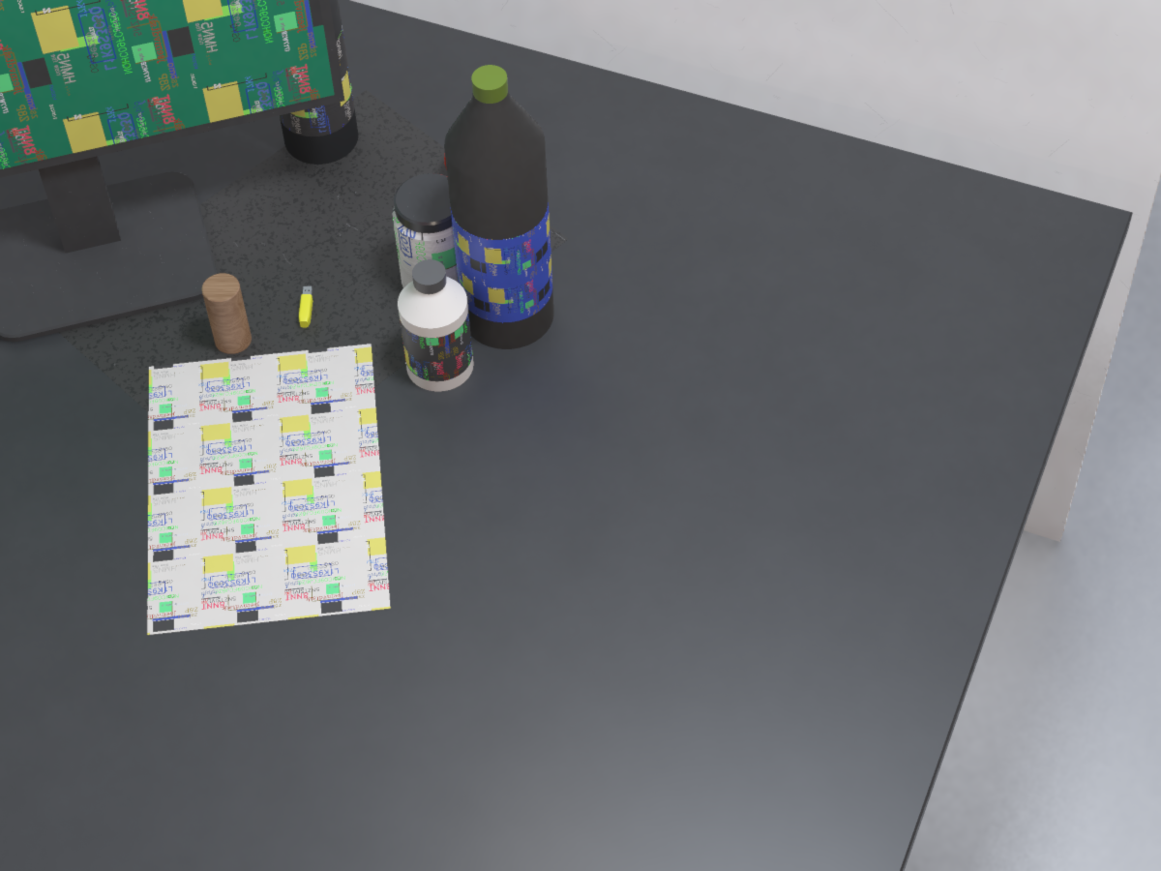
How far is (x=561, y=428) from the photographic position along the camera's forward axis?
79.27 inches

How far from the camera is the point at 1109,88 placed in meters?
2.210

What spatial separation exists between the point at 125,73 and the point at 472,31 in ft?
2.055

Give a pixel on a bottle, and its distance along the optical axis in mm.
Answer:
[435,328], 1968 mm

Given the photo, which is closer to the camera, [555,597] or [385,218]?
[555,597]

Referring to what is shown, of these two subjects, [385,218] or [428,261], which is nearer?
[428,261]

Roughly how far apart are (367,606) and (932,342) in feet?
1.935

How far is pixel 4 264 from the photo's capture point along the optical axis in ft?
7.006

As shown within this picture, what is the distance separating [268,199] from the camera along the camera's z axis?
2.191 metres

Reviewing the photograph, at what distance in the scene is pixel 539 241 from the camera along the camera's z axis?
77.70 inches

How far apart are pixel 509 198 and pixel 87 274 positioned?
474 millimetres

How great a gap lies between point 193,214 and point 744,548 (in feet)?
2.166

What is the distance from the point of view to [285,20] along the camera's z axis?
197.9 cm

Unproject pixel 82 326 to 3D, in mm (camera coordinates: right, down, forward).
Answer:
(-476, -104, 2097)

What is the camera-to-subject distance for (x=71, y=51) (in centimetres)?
193.6

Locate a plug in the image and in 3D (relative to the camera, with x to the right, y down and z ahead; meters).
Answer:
[306,307], at (-0.262, -0.122, 2.090)

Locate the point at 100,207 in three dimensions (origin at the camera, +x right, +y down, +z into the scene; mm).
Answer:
(-462, -219, 2108)

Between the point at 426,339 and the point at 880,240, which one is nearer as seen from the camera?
the point at 426,339

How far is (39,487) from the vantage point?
198.8cm
